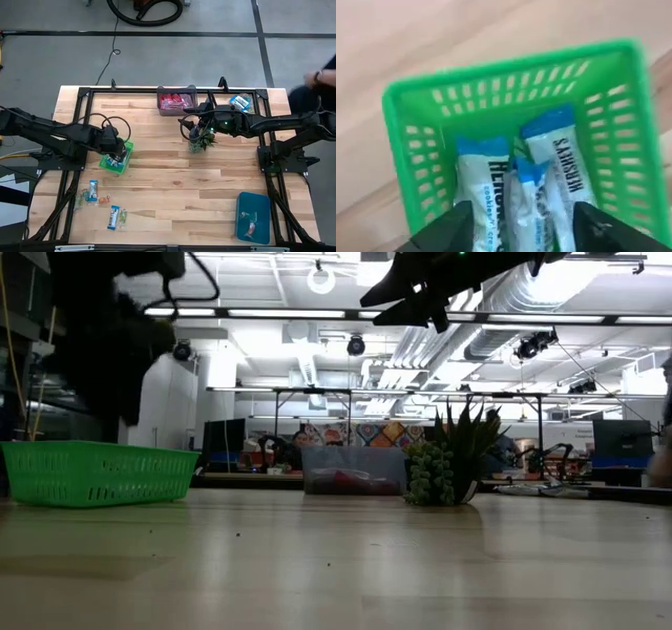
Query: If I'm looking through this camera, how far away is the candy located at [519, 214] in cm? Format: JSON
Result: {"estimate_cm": 16.5}
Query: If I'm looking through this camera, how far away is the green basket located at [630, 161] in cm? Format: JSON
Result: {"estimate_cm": 15.8}
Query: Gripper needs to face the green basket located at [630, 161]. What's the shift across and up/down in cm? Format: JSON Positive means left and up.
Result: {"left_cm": -5.7, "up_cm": 0.2}
